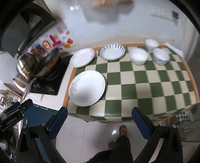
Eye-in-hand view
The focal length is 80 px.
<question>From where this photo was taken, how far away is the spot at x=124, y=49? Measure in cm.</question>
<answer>44.9</answer>
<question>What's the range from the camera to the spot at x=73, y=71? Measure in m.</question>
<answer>0.521</answer>
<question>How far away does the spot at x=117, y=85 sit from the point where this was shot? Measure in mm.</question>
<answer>373</answer>
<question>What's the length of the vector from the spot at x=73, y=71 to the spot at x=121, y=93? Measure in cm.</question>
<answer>36.0</answer>
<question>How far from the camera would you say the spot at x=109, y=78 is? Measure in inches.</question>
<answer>15.9</answer>
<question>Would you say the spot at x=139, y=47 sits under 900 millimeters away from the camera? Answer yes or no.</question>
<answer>yes</answer>
